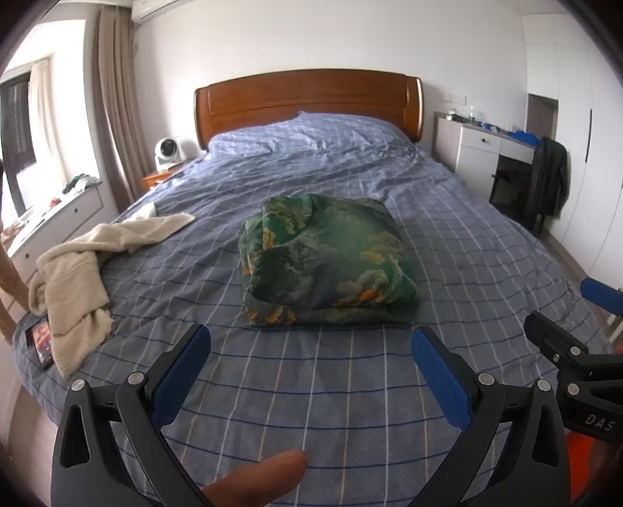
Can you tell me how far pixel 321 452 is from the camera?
20.4 centimetres

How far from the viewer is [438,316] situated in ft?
1.147

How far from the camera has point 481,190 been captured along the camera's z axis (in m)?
1.459

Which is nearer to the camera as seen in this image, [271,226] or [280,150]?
[271,226]

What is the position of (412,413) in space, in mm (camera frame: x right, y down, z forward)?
(127, 188, 231)

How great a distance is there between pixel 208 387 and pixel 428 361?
291mm

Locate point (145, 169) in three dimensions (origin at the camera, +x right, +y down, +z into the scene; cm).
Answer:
(-161.5, -89.1, 183.8)

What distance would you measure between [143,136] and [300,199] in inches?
91.40

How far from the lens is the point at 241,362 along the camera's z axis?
1.016ft

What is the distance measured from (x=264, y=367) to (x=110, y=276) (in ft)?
1.546

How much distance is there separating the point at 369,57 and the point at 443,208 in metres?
1.558

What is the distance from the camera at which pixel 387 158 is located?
115.2 centimetres

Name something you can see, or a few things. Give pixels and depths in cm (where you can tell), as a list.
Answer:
- small fan (168,152): 172.5 cm
- phone (39,343)
- blue checked bed (351,390): 26.9 cm
- dark jacket (545,183)
- green patterned garment (327,265): 31.2 cm
- cream towel-like garment (74,273)

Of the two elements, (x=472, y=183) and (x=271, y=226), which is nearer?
(x=271, y=226)

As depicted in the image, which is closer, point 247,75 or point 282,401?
point 282,401

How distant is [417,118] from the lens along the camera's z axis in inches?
58.80

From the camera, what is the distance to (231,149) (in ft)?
4.567

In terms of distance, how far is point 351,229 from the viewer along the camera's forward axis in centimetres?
38.2
